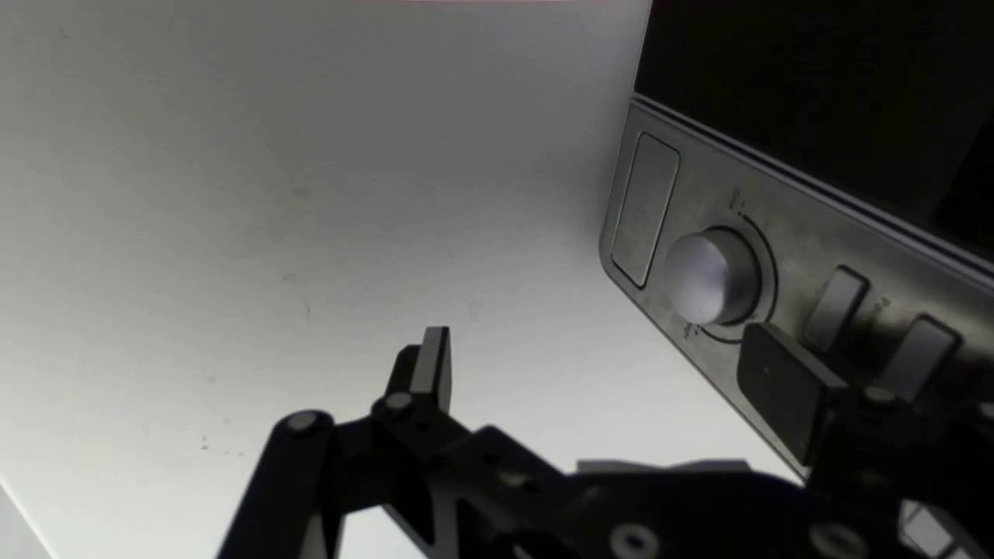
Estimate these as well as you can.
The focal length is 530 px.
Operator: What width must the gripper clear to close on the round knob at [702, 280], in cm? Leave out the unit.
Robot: 3.1
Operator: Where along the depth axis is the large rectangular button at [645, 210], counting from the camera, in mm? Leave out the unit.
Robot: 212
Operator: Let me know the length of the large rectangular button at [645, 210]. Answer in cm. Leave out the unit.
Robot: 5.8
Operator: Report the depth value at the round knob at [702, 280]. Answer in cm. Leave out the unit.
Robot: 17.0
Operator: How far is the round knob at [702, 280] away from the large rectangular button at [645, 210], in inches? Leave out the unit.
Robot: 2.0
